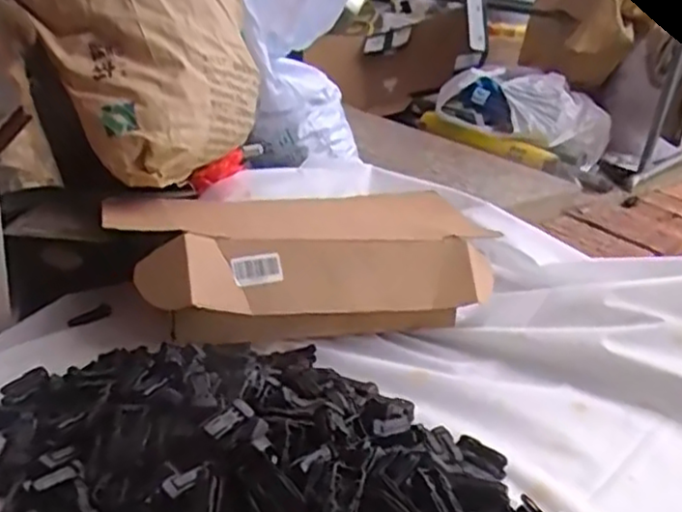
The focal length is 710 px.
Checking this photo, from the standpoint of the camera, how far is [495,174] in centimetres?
160.4

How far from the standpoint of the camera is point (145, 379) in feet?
1.941

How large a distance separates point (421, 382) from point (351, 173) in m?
0.575

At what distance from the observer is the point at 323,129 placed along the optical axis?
1.239 m

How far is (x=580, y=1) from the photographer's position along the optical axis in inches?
70.80

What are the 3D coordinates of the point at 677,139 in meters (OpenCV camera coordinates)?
(0.841, -0.291, 1.764)

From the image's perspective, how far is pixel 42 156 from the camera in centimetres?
79.7

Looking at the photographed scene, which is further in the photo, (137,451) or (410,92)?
(410,92)

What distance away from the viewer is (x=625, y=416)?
2.175 ft

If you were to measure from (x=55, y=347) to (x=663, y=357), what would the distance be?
61.7 cm

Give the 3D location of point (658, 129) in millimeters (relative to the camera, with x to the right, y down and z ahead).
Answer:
(775, -308, 1725)

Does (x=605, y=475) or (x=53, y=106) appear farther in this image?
(x=53, y=106)

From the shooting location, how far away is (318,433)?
51.5 cm

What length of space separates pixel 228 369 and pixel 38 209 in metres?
0.376

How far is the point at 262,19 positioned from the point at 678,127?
116.5cm

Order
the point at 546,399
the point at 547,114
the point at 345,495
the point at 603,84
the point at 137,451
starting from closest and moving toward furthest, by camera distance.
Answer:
the point at 345,495 → the point at 137,451 → the point at 546,399 → the point at 547,114 → the point at 603,84

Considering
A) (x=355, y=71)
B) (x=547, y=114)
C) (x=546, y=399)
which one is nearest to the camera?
(x=546, y=399)

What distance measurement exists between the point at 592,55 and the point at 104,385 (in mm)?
1571

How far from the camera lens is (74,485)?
1.640 ft

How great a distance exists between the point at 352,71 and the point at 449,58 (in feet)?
0.958

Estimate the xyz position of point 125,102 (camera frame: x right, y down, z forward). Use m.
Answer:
(-0.249, -0.177, 0.815)

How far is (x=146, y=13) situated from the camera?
85.9 cm

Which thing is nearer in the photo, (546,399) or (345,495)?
(345,495)
